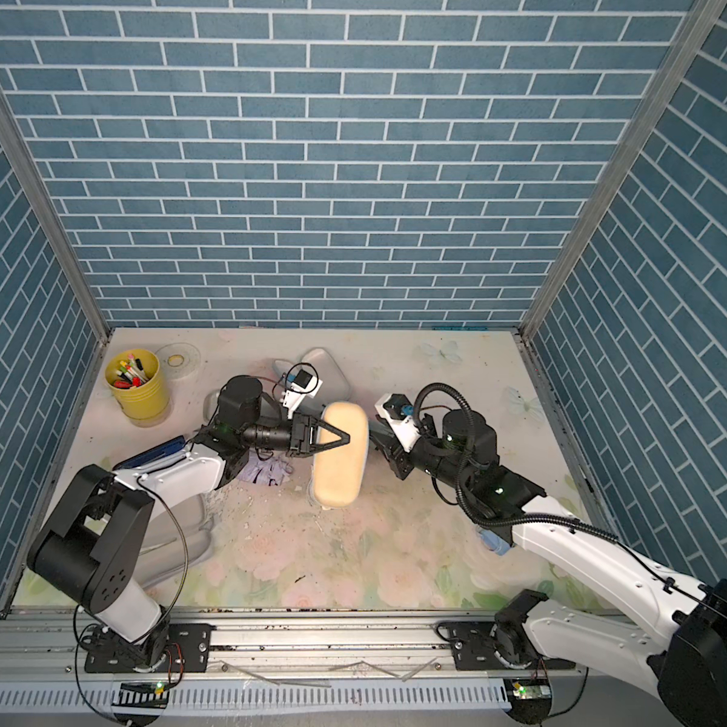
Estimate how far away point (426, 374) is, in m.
1.16
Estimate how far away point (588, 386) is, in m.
1.03
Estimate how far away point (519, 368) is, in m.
1.17
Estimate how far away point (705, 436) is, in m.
0.73
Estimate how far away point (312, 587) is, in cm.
81.9
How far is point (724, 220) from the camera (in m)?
0.70
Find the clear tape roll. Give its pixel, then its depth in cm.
(177, 361), 116.8 cm
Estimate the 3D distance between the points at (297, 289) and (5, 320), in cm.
65.0
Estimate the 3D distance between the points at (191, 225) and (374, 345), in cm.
55.9
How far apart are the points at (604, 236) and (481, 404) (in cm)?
45.4
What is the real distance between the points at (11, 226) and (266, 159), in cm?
52.3
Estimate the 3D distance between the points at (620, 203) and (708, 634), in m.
0.84
